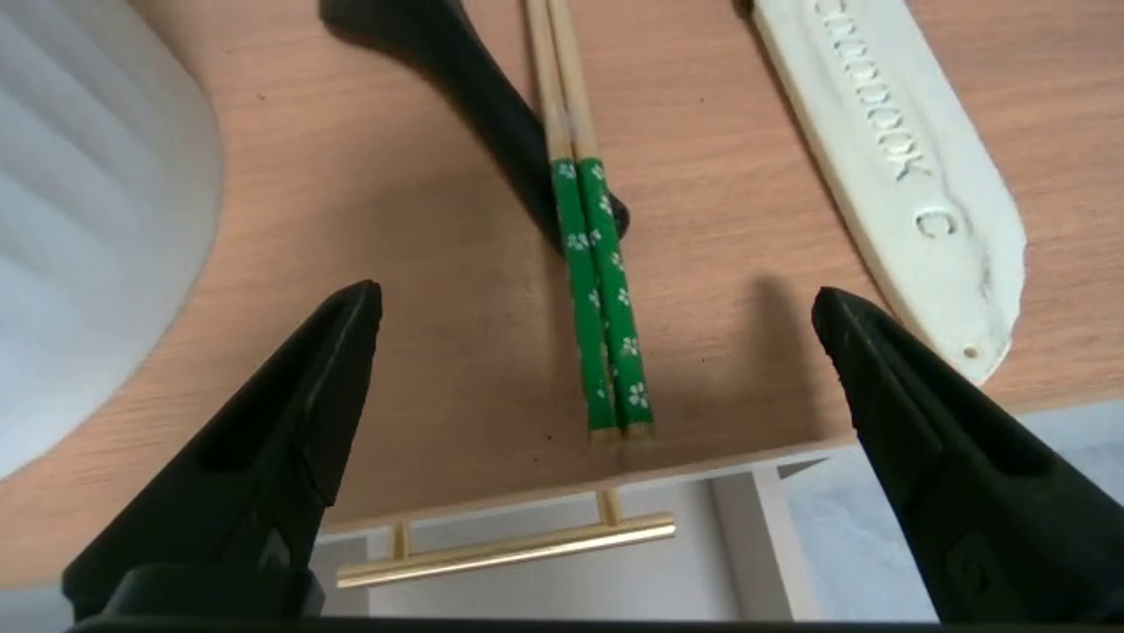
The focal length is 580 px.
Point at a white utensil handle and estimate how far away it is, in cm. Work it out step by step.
Location: (901, 162)
Edges: (838, 207), (978, 137)
Span in pixels = √((978 − 838)² + (207 − 137)²) = 157 px
Real span ≈ 4.4 cm
Depth = focal length × real span ÷ span in pixels = 580 × 4.4 ÷ 157 = 16.3 cm
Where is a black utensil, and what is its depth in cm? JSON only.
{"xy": [469, 92], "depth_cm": 16.8}
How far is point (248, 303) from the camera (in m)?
0.157
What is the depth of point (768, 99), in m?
0.178
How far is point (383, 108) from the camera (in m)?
0.189
